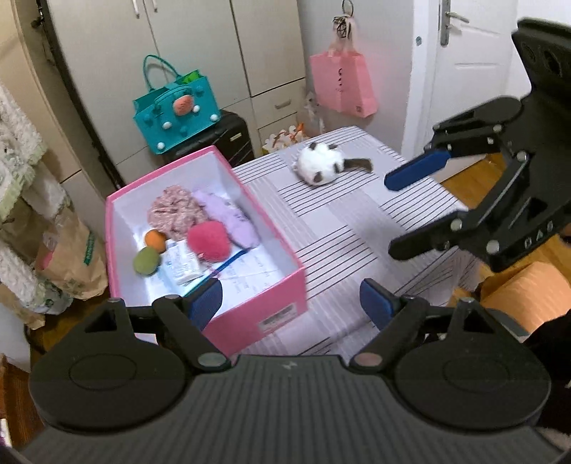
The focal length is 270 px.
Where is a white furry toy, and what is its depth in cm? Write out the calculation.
Location: (320, 163)
Opposite edges: (326, 144), (335, 178)
Apparent size = √((335 − 326)² + (178 − 144)²) = 35 px
Physical size ≈ 6.0 cm
Depth = focal length × physical size / apparent size = 270 × 6.0 / 35 = 46.3 cm
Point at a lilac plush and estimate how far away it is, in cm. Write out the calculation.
Location: (241, 231)
Opposite edges: (202, 191), (256, 246)
Apparent size = √((256 − 202)² + (246 − 191)²) = 77 px
Physical size ≈ 11.1 cm
Depth = focal length × physical size / apparent size = 270 × 11.1 / 77 = 38.9 cm
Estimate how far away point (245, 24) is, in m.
0.897
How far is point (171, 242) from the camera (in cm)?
36.8
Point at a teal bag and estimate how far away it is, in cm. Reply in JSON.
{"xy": [173, 113], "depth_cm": 80.1}
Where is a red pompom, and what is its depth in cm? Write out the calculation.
Location: (207, 239)
Opposite edges: (202, 222), (215, 262)
Apparent size = √((215 − 202)² + (262 − 222)²) = 42 px
Physical size ≈ 5.7 cm
Depth = focal length × physical size / apparent size = 270 × 5.7 / 42 = 36.6 cm
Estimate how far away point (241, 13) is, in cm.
85.0
